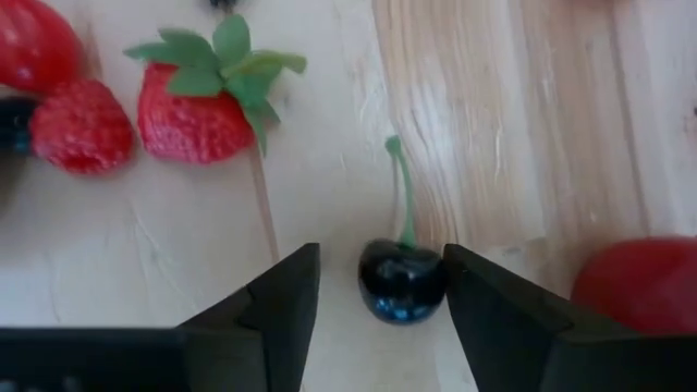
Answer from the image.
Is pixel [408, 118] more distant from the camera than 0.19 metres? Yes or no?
no

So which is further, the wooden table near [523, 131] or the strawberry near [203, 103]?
the wooden table

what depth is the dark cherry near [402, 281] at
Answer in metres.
0.099 metres

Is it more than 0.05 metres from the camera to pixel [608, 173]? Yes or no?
yes

